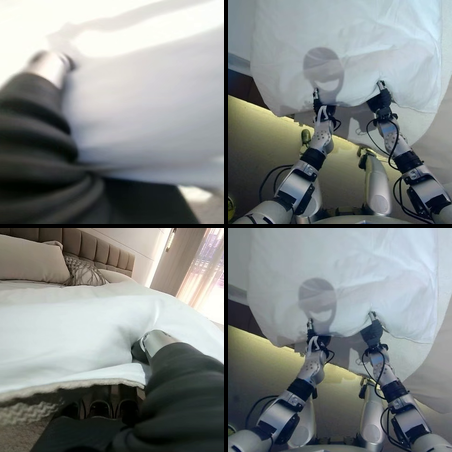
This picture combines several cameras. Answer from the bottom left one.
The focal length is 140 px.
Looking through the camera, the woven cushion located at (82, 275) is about 42.5 in away.
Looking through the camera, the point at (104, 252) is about 60.0 in away.
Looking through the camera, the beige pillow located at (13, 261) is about 31.0 in away.
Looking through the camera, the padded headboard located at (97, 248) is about 57.2 in away.
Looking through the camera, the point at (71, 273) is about 42.0 in away.
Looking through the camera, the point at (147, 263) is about 93.3 in away.
